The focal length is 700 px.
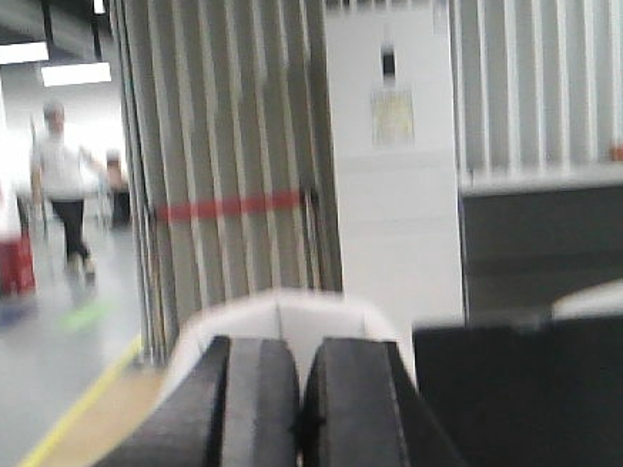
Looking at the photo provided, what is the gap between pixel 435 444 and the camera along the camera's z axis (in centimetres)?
8.7

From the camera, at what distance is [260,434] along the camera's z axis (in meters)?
0.09

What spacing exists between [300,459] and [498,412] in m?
0.82

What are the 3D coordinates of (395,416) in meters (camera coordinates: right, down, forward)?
(0.011, 0.024, 0.092)

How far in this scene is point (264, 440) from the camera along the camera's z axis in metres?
0.09

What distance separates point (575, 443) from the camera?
852 millimetres

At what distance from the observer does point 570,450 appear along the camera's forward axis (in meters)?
0.85

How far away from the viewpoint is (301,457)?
89 mm

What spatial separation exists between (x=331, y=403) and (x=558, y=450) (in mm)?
847

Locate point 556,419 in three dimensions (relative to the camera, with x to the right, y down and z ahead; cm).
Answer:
(29.6, 22.4, 85.2)

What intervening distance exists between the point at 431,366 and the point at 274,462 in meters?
0.79

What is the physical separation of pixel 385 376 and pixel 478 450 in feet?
2.65

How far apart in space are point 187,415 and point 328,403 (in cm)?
1.9

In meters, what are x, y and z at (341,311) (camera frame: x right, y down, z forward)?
(0.054, 0.139, 1.253)

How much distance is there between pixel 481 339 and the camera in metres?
0.85

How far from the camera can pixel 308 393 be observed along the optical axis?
0.348 ft

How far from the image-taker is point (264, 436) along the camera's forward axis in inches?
3.52
